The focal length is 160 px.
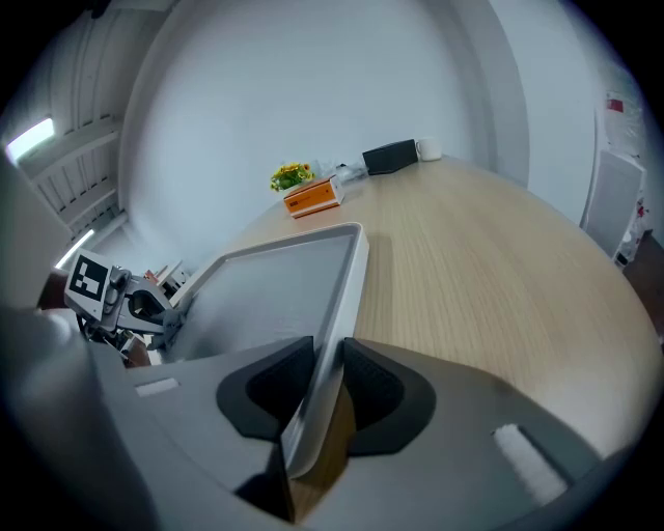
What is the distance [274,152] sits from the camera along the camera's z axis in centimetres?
76.6

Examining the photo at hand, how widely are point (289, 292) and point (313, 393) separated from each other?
102 millimetres

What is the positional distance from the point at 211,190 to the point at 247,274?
4.161 feet

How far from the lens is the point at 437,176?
347 mm

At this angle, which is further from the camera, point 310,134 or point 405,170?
point 310,134

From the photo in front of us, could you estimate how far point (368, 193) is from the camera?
406mm

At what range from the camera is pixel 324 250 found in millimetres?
214

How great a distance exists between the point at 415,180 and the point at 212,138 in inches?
49.49

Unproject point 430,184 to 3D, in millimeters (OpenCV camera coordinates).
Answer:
(236, -192, 321)

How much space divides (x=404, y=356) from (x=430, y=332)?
42 millimetres

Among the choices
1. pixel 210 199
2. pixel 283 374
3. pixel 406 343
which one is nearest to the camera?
pixel 283 374

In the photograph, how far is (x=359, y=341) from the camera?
0.314 feet

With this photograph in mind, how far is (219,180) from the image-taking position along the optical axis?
0.935m

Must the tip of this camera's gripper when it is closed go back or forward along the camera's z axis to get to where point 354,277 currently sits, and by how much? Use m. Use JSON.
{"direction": "forward", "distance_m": 0.037}

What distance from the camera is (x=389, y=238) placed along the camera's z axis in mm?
210

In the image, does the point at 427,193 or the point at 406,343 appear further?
the point at 427,193

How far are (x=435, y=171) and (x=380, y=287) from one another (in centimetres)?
46.4

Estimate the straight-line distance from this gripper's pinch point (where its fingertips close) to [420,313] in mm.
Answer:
79

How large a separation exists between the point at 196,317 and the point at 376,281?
281 millimetres

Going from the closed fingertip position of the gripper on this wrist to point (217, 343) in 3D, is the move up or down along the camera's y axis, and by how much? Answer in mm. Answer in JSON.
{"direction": "down", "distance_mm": 43}

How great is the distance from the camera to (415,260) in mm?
160

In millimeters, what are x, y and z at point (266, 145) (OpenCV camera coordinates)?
(-387, -684, 743)

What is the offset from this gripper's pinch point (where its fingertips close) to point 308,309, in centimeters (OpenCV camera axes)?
(-1.6, -0.9, 3.7)

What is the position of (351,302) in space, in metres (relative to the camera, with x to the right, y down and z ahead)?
(0.016, 0.034, 0.134)

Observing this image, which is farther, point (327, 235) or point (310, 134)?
point (310, 134)

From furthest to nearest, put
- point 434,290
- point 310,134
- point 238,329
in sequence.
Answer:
point 310,134, point 238,329, point 434,290

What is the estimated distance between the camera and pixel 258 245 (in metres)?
0.300
